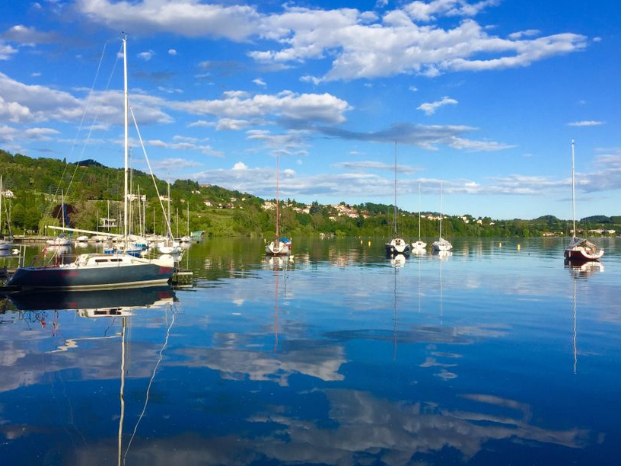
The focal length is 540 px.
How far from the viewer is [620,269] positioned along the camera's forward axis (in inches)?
2403

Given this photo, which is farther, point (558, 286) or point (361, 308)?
point (558, 286)

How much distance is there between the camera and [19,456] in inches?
410

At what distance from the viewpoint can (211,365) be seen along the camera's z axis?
17224mm

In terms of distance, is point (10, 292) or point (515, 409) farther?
point (10, 292)

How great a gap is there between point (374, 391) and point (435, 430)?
293cm

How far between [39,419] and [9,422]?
62 cm

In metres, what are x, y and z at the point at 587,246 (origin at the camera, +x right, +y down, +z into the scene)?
(39.02, 1.90, 75.40)

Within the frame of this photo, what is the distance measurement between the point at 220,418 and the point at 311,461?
3044mm

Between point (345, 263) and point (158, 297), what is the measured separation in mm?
38521

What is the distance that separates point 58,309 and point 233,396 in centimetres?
1911

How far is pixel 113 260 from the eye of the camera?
120 ft

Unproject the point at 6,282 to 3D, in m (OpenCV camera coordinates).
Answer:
(-20.63, 3.34, 36.77)

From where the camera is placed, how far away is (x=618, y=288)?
40830 mm

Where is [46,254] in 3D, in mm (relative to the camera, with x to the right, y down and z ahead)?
(-38696, 3185, 79100)

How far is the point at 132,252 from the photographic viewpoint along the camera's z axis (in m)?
61.7

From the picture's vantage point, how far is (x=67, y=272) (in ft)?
114

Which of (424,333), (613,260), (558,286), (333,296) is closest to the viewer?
(424,333)

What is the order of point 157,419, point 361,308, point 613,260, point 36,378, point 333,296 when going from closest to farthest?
point 157,419 < point 36,378 < point 361,308 < point 333,296 < point 613,260

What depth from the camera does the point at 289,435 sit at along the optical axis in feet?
37.6

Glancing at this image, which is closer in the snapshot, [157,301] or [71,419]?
[71,419]

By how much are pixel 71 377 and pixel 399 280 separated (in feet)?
110

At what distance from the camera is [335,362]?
1767cm
